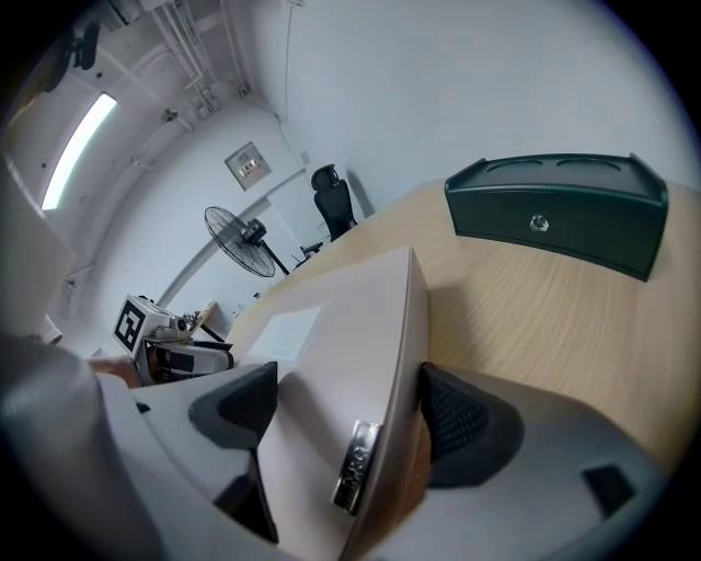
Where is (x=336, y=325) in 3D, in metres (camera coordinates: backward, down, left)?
(-0.100, 0.027, 0.008)

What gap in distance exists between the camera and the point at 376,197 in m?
1.249

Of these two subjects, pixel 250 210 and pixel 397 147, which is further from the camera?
pixel 250 210

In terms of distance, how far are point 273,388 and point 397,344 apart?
6.9 cm

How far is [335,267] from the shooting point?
1.252ft

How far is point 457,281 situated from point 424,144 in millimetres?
776

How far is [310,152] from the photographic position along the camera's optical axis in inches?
63.69

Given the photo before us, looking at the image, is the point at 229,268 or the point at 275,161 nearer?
the point at 275,161

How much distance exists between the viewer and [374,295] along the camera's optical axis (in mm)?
103

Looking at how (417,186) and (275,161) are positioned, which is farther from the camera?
(275,161)

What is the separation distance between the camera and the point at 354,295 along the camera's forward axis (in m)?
0.111

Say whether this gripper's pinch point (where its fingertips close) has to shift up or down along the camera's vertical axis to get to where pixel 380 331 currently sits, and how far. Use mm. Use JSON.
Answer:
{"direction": "up", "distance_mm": 28}

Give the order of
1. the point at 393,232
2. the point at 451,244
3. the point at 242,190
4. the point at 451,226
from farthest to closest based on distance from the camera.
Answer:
the point at 242,190, the point at 393,232, the point at 451,226, the point at 451,244

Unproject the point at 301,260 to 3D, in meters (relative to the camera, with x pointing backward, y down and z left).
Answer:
(-2.339, -0.323, 0.707)

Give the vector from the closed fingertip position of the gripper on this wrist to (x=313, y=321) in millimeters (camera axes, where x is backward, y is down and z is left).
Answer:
(-6, -26, 19)

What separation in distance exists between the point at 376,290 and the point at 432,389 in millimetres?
64

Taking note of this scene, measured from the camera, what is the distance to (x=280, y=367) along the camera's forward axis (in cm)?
9.8

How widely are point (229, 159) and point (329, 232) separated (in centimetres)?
170.7

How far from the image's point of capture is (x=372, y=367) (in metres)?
0.068

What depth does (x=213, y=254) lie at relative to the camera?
6.311 ft

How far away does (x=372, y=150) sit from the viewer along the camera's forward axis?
2.882ft

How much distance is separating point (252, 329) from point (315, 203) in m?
1.200

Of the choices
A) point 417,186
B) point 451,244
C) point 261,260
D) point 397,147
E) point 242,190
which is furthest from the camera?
point 242,190

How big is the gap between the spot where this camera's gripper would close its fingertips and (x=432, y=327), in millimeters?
89

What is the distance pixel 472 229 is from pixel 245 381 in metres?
0.273

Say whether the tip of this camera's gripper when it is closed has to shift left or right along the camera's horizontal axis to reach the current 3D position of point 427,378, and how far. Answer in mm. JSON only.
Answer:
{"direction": "right", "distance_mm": 45}

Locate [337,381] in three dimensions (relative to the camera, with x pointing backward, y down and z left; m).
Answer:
(-0.071, 0.047, 0.006)
